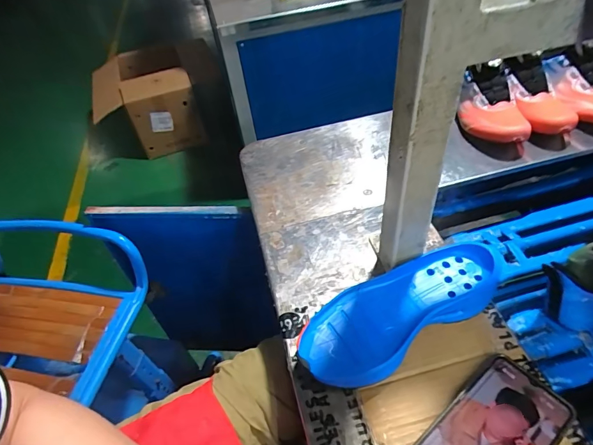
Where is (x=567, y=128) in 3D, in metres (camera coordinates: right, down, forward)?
(0.419, -0.145, 0.588)

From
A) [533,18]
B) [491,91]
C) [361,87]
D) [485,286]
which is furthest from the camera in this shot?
[361,87]

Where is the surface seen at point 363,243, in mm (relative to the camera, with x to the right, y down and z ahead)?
(92, 29, 521)

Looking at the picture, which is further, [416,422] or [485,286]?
[485,286]

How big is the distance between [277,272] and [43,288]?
23.20 inches

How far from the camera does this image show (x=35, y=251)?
1.408m

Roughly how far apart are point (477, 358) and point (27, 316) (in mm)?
802

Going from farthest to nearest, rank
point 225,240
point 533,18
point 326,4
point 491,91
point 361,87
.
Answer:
point 361,87 → point 326,4 → point 225,240 → point 491,91 → point 533,18

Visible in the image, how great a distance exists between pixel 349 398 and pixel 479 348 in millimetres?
147

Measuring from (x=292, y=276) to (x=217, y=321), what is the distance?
0.612 m

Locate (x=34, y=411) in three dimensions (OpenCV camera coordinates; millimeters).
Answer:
(-194, 139, 281)

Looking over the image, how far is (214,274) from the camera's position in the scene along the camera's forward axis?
89.2cm

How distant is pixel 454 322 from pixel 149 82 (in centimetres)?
204.7

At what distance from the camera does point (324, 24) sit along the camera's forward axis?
129.6 cm

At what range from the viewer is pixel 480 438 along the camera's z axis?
12.92 inches

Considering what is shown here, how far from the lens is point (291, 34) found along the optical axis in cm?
130.4

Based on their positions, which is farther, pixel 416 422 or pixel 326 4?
pixel 326 4

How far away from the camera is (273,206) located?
59.0 centimetres

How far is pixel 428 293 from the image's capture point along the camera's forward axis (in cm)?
41.8

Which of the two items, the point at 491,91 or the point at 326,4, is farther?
the point at 326,4

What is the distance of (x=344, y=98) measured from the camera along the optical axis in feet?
5.621

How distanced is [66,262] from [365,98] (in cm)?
154.3

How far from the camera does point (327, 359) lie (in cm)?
37.4
